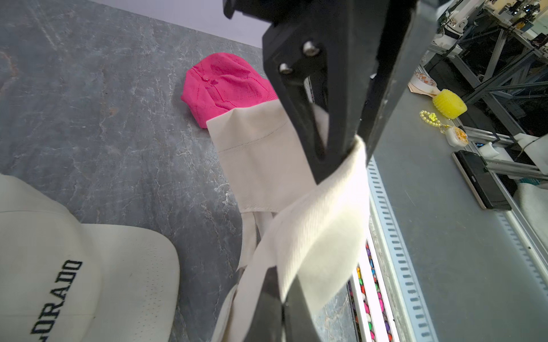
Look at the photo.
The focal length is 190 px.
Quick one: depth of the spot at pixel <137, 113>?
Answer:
34.4 centimetres
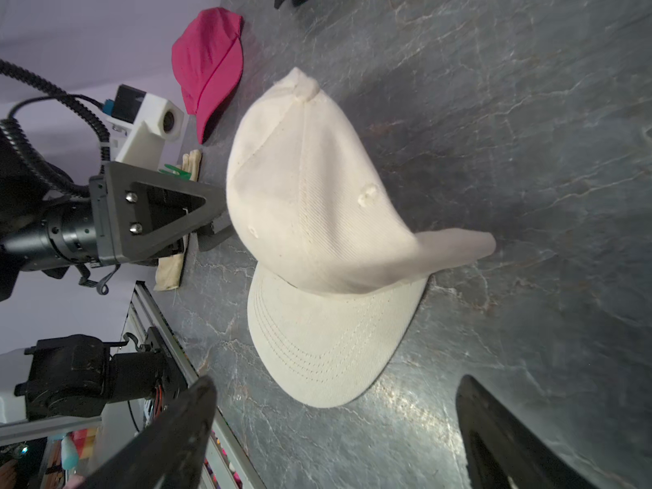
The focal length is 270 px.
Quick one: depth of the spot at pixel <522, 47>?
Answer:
15.4 centimetres
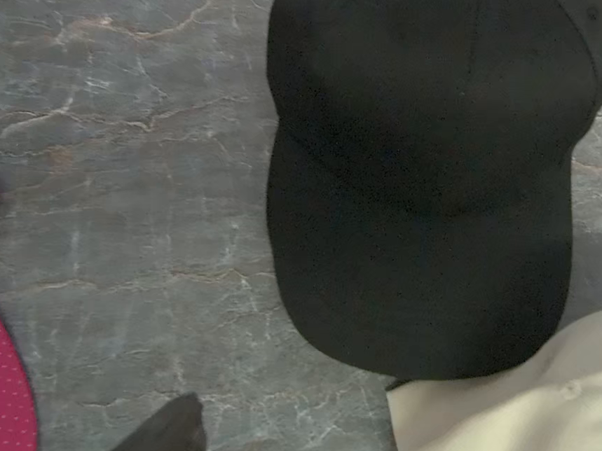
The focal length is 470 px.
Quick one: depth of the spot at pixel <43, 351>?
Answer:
27.8 centimetres
